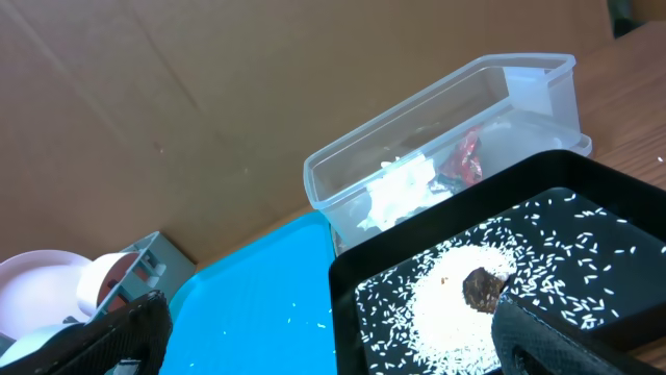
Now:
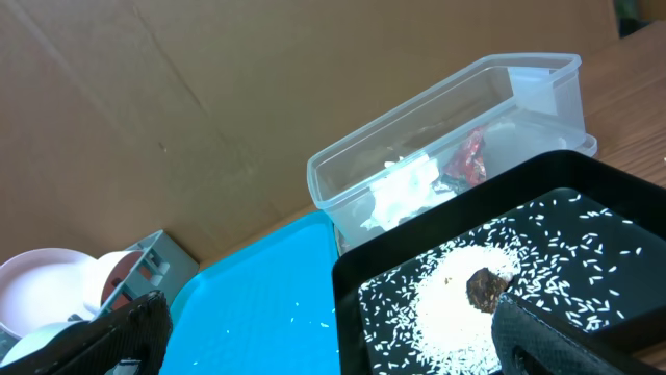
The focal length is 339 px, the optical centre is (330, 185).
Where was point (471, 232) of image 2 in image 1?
[468, 232]
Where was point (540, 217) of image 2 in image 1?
[536, 216]
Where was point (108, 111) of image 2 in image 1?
[104, 112]
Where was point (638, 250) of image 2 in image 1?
[632, 249]
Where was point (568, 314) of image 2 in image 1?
[564, 313]
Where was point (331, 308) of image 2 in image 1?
[328, 309]
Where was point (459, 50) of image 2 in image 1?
[455, 50]
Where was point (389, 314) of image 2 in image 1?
[386, 314]
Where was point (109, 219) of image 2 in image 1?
[105, 220]
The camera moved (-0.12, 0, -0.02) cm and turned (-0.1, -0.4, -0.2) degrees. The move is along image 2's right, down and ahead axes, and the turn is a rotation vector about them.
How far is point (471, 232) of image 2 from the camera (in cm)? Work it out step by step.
Same point in image 1: (468, 232)
Lens distortion: small
Without the rotation = (468, 232) rotated by (0.1, 0.4, 0.2) degrees = (471, 232)
Disparity in x = 471 - 471 = 0 px, too small to triangulate
Estimated depth ≈ 36.1 cm
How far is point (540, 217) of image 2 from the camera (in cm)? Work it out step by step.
Same point in image 1: (536, 216)
Lens distortion: small
Without the rotation = (536, 216) rotated by (0.1, 0.4, 0.2) degrees = (539, 216)
Disparity in x = 539 - 540 = -1 px, too small to triangulate
Estimated depth ≈ 33.0 cm
